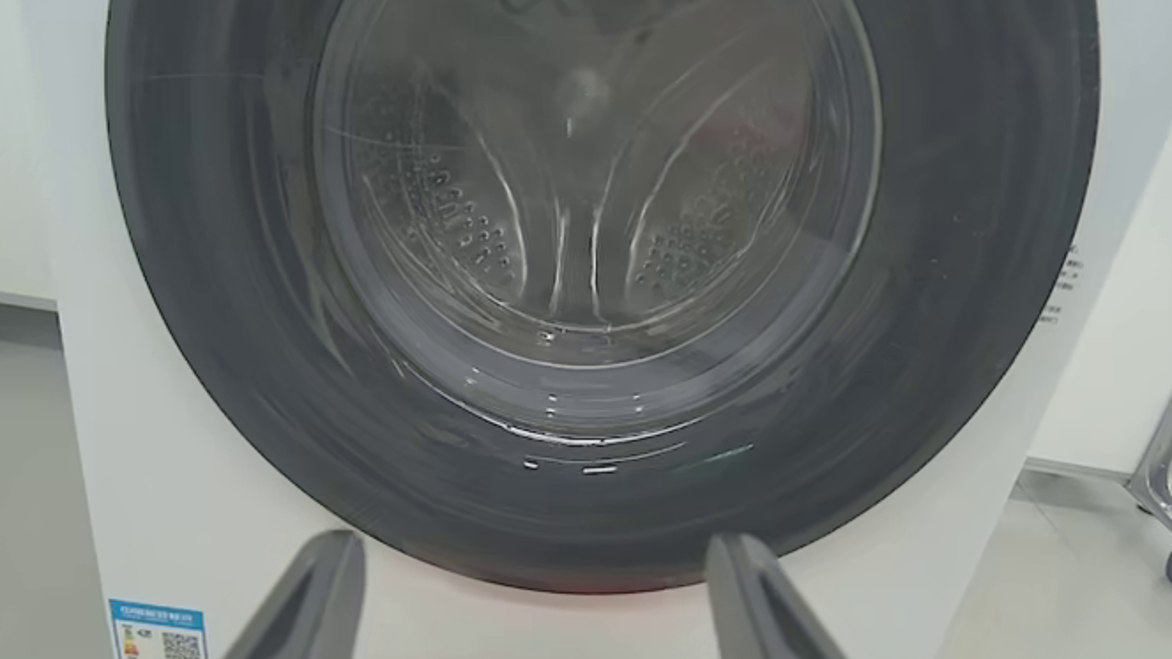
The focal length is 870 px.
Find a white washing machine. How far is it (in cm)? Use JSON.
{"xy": [610, 110], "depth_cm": 47.2}
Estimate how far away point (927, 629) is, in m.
0.57
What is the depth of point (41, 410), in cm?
105.5
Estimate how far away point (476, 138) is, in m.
0.48
